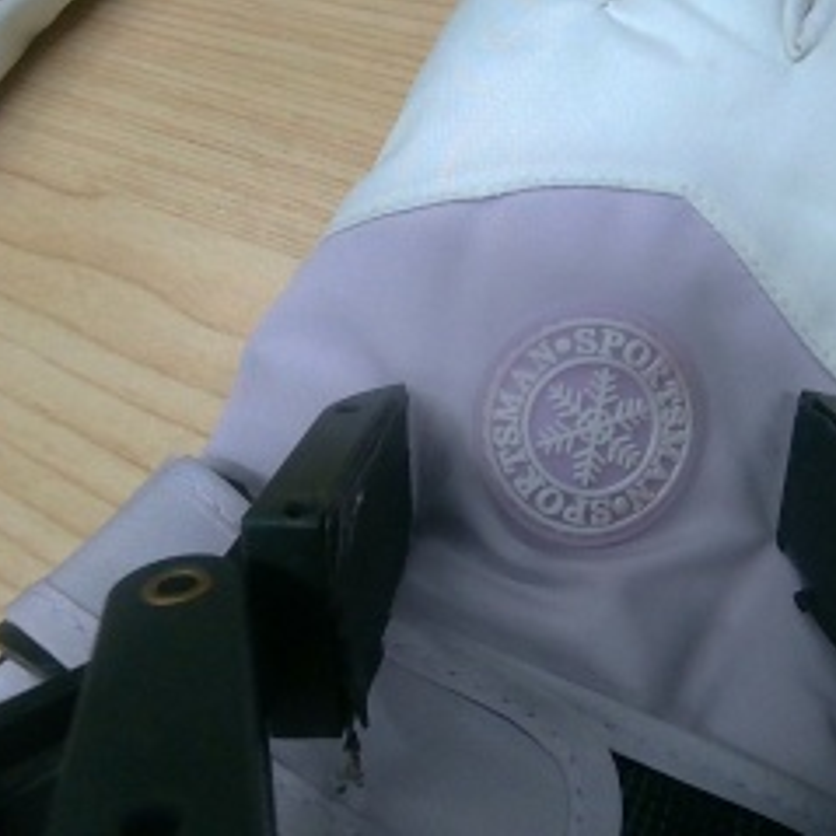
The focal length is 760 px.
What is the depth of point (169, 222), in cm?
15.3
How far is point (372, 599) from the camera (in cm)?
7.7
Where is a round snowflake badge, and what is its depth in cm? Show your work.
Position in the image: (589, 407)
Edges: (587, 320), (587, 540)
Size in pixels = 540 - 320 = 220 px
Actual size ≈ 2.6 cm
Depth = focal length · actual size / size in pixels = 760 · 2.6 / 220 = 9.0 cm
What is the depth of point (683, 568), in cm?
8.9
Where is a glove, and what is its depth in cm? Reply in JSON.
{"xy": [718, 204], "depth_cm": 9.4}
